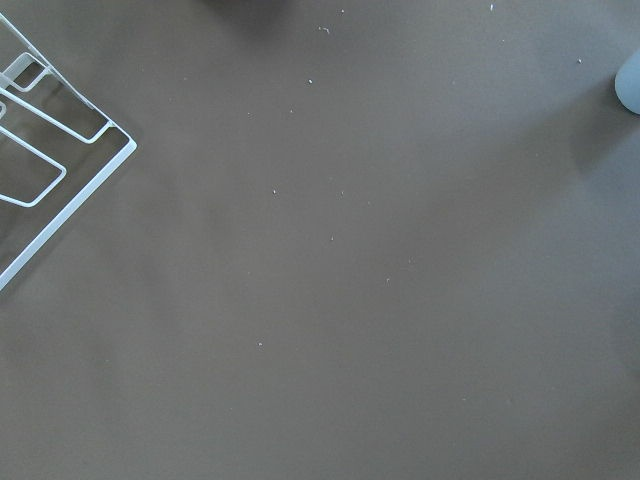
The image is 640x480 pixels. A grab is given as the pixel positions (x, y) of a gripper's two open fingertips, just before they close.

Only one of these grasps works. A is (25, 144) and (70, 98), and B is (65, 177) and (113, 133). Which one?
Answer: A

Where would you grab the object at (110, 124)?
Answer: [[35, 132], [58, 108]]

